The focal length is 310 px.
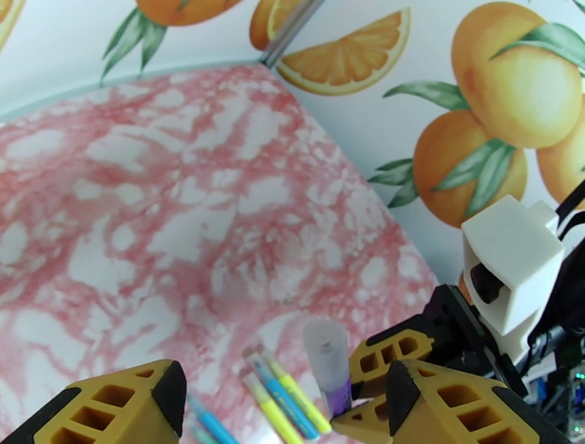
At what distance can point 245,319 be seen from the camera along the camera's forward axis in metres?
0.337

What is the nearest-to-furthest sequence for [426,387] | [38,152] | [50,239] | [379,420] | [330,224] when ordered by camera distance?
[426,387] → [379,420] → [50,239] → [38,152] → [330,224]

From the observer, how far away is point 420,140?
0.589 metres

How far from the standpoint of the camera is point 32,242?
22.9 centimetres

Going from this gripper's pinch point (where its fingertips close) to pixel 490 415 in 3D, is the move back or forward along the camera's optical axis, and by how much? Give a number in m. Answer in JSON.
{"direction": "back", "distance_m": 0.039}

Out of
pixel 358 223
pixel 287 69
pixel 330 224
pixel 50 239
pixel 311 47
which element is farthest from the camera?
pixel 287 69

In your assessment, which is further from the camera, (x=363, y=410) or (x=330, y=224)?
(x=330, y=224)

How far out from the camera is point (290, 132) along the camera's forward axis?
0.558 metres

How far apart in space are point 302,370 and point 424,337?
231 millimetres

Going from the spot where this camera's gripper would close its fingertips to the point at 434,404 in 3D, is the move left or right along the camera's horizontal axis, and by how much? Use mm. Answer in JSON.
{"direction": "right", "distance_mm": 35}

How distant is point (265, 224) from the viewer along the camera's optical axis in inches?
16.52

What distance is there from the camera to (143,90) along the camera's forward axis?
40.3 cm

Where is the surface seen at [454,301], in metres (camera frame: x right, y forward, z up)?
(0.099, 0.158, -0.044)

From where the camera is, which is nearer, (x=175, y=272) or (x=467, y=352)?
(x=467, y=352)

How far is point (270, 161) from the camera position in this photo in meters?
0.487

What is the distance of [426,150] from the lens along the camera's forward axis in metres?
0.589

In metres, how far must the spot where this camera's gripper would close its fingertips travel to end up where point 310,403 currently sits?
0.271

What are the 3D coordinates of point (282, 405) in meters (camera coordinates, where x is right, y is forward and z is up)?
(-0.003, 0.296, -0.196)

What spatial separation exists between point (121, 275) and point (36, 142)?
205 mm

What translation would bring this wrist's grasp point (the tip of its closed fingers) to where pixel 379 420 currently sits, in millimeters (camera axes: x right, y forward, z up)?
(44, 34, -47)

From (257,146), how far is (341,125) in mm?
277

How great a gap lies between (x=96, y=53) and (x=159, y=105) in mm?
138

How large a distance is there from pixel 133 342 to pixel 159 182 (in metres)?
0.192

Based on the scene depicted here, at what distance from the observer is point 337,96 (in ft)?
2.120

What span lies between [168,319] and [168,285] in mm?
37

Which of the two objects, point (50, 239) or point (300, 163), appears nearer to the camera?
point (50, 239)

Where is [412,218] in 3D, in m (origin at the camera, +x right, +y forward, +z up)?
(0.293, 0.675, 0.018)
